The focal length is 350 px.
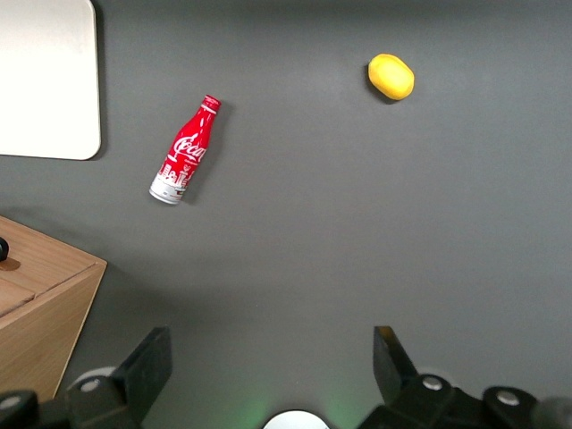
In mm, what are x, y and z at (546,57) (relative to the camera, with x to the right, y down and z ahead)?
(433, -266, 577)

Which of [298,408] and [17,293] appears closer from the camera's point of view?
[17,293]

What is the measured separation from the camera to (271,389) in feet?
2.25

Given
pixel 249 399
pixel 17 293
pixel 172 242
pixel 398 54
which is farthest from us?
pixel 249 399

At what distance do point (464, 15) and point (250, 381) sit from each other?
764 mm

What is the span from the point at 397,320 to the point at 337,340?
122 mm

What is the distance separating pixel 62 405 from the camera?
95 mm

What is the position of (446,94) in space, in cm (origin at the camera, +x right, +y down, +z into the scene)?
(26.7, -20.7, 58.5)

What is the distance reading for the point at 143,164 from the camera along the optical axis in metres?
0.60

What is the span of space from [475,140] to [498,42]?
0.16 m

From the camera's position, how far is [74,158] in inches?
23.28

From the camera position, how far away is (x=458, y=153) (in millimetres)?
604

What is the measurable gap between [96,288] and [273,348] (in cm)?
34.7

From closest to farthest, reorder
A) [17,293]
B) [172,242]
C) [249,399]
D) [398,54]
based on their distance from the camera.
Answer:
[17,293], [398,54], [172,242], [249,399]

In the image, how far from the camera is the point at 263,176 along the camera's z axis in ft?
1.99

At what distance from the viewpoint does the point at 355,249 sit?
0.64 meters

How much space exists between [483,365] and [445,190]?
0.37 m

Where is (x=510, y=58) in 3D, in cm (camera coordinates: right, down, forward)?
(37.3, -26.5, 57.6)

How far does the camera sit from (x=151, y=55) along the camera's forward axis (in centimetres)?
56.5

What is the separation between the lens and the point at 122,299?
645mm

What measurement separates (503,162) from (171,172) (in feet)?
1.89

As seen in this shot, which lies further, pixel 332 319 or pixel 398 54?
pixel 332 319

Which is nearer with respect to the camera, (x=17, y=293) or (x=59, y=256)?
(x=17, y=293)
